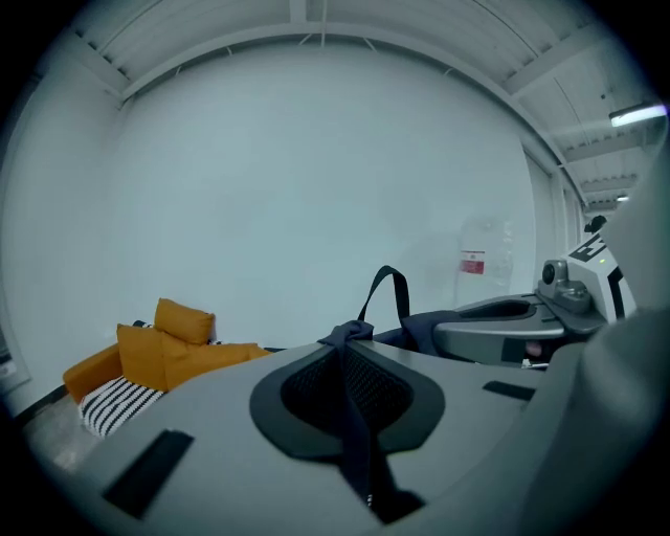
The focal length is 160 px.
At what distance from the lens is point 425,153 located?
67.5cm

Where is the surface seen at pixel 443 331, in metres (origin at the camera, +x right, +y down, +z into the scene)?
(0.097, 0.059, 0.120)

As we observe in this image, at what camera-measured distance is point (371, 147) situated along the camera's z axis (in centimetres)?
66.2

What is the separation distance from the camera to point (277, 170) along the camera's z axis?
64.3 centimetres

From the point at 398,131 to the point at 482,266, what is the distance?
2.604ft

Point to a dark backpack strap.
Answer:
(355, 430)

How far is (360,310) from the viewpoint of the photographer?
0.718 metres

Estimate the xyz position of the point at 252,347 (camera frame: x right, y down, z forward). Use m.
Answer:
(-0.334, 0.328, 0.550)

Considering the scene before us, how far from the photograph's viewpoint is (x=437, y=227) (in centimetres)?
70.8

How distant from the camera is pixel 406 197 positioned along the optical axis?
27.21 inches

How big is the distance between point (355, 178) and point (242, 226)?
0.569 meters

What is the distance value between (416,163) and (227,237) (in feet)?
3.304

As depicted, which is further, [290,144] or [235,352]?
[290,144]

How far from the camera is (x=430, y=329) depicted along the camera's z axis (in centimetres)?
12.8

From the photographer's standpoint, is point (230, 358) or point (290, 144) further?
point (290, 144)

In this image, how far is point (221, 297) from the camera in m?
0.665

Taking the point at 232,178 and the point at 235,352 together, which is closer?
the point at 235,352

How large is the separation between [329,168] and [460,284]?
35.20 inches
